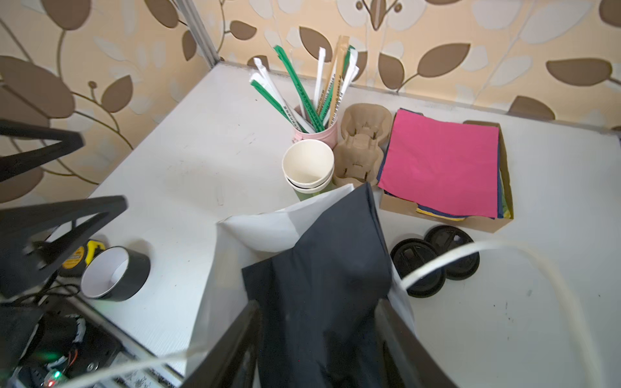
- Would the gripper still be short of the pink napkin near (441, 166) after advancing 20 centimeters in the direction it points?
- Yes.
- Where does the pink napkin sit laterally compared with the fingertips in cm? Tell me briefly.
- Something like 24.1 centimeters to the right.
